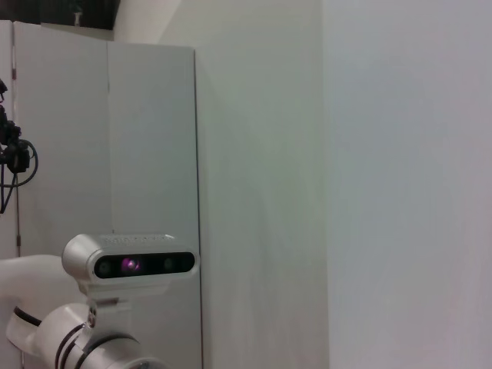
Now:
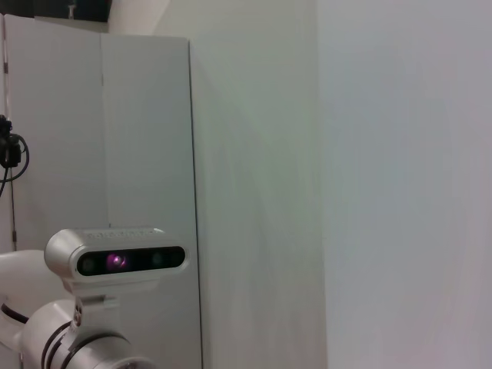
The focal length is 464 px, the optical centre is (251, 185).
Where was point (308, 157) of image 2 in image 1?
[311, 166]
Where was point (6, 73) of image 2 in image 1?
[14, 79]
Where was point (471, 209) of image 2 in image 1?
[471, 218]
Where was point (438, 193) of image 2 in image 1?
[439, 202]
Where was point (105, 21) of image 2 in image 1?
[111, 29]
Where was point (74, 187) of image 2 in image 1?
[78, 193]
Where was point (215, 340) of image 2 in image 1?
[216, 346]
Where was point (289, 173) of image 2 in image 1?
[292, 181]
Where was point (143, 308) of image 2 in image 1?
[145, 314]
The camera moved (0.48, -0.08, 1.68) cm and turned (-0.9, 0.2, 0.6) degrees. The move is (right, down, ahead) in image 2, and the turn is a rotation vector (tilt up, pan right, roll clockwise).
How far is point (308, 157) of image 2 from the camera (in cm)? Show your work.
Match in image 1: (311, 166)
Lens distortion: small
Without the rotation = (311, 166) rotated by (0.9, -0.2, -0.6) degrees = (309, 158)
Disparity in x = 309 - 308 = 1 px, too small to triangulate
Estimated depth ~ 112.8 cm
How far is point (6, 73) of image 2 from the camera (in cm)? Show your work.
Match in image 1: (14, 79)
Lens distortion: small
Without the rotation = (14, 79) rotated by (0.9, -0.2, -0.6) degrees = (10, 74)
Disparity in x = 10 - 6 = 4 px, too small to triangulate
Estimated depth ~ 175.7 cm
